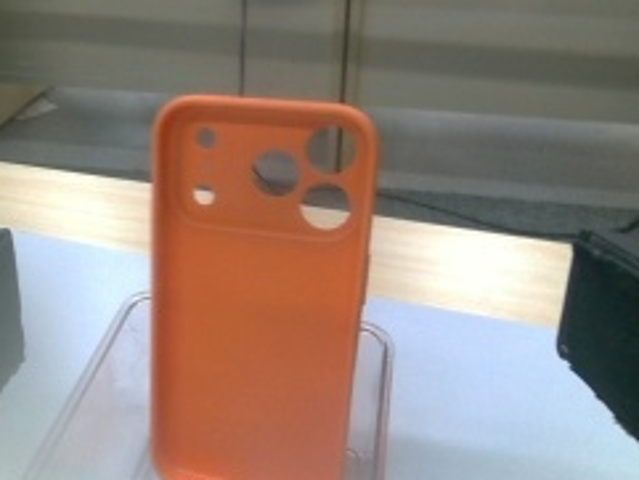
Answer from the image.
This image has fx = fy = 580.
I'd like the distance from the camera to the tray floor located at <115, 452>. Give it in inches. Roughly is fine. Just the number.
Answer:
10
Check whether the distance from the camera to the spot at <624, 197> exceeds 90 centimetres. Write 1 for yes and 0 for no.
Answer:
1
